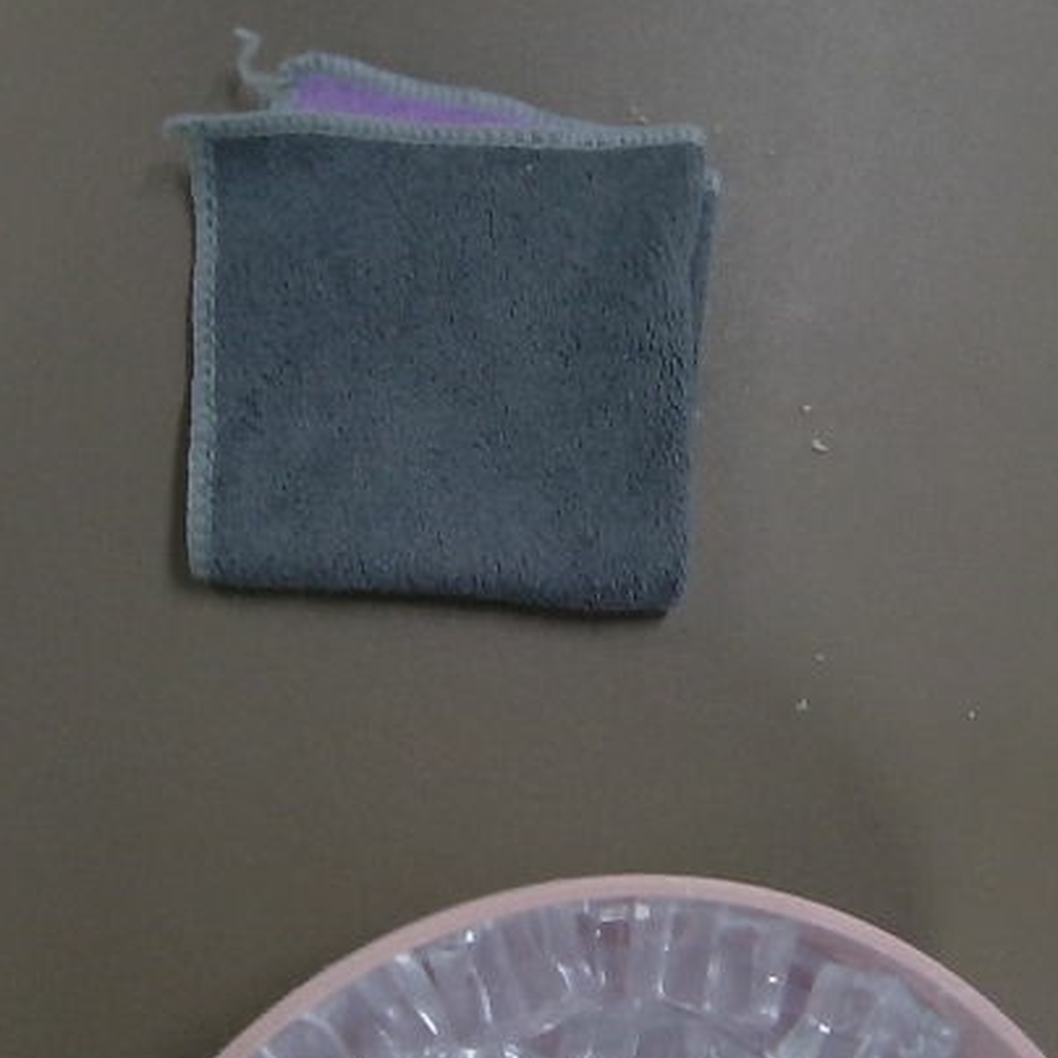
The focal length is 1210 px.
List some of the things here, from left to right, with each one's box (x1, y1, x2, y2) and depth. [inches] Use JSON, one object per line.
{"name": "gray folded cloth", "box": [170, 55, 715, 613], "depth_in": 11.7}
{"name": "clear plastic cube", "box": [419, 909, 597, 1045], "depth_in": 9.0}
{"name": "clear plastic cube", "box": [579, 898, 655, 1003], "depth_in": 8.8}
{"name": "clear plastic cube", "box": [629, 903, 814, 1040], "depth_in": 8.9}

